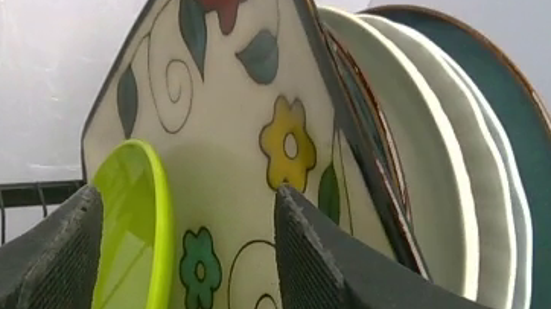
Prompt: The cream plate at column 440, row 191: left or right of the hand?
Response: right

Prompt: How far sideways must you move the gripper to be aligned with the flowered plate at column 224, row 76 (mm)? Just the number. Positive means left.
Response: -14

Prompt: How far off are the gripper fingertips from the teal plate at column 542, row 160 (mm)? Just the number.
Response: 159

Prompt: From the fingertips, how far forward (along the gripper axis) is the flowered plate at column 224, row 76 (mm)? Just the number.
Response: 87

